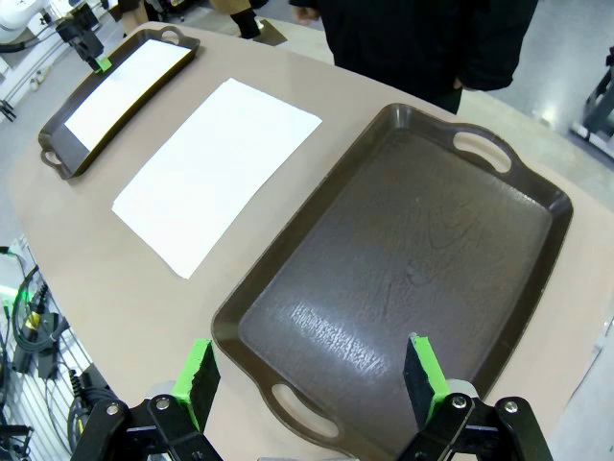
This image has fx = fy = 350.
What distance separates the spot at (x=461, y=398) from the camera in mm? 91 mm
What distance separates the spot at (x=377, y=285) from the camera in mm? 374 mm
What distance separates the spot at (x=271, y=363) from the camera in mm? 362 mm
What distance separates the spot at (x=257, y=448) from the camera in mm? 332 mm
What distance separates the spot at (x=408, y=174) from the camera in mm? 420 mm
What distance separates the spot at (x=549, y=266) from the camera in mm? 322 mm
